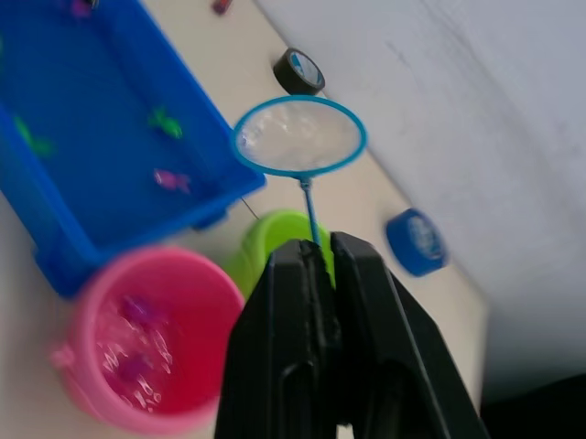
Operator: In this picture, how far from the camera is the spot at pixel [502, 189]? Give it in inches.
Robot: 26.3 in
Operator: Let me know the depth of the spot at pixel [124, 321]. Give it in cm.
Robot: 25.0 cm
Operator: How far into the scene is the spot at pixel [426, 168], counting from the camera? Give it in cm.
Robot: 71.6 cm
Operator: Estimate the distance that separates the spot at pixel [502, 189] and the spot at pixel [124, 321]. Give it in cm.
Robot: 67.2 cm
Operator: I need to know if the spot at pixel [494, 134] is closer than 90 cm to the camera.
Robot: Yes
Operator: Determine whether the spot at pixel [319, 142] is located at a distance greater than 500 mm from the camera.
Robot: No
